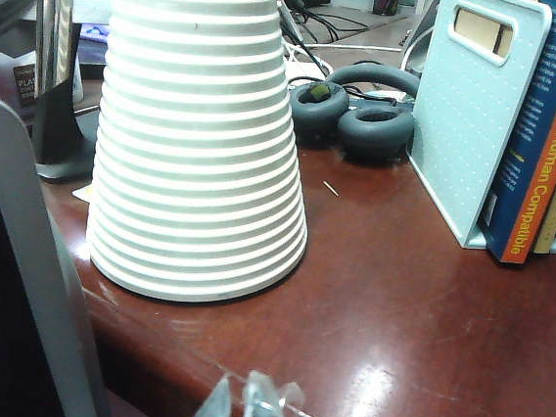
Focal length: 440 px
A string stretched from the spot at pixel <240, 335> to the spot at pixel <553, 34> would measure 27 centimeters.
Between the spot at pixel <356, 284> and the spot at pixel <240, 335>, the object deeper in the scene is the spot at pixel <356, 284>.
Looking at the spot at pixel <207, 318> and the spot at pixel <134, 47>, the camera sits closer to the spot at pixel <134, 47>.
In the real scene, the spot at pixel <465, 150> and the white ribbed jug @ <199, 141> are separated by 24 centimeters, point to point.
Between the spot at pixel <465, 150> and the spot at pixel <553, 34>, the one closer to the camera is the spot at pixel <553, 34>.
